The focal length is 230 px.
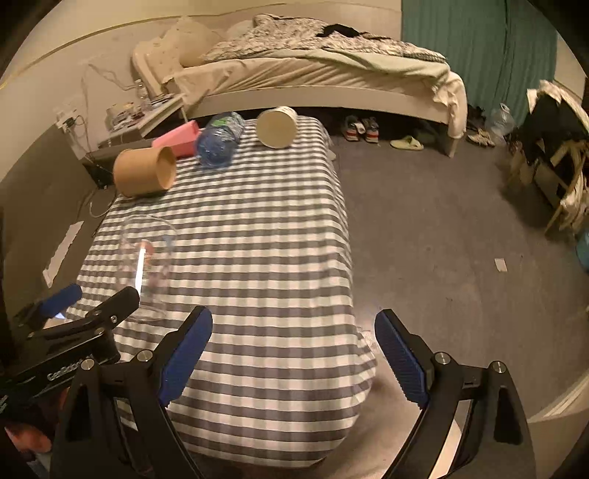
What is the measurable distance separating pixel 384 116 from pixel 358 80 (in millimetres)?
440

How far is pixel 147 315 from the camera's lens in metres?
0.20

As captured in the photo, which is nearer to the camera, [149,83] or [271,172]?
[271,172]

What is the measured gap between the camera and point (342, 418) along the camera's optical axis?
14.0cm

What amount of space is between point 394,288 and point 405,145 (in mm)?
1041

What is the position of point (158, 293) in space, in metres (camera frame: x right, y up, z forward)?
(-0.154, -0.052, 0.219)

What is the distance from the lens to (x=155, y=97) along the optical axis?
3.460 ft

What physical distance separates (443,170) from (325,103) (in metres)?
0.84

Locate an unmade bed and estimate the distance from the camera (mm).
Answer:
(313, 70), 990 mm

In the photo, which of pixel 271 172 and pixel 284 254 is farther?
pixel 271 172

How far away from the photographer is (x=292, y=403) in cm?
15.2

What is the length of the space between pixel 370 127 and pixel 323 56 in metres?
0.56

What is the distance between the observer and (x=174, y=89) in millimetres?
1087

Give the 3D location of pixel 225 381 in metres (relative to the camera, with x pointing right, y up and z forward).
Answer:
(-0.060, -0.115, 0.165)

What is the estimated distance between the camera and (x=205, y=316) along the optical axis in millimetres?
104

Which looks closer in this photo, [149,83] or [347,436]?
[347,436]

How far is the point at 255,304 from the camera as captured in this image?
0.21m

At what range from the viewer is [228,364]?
0.571 ft
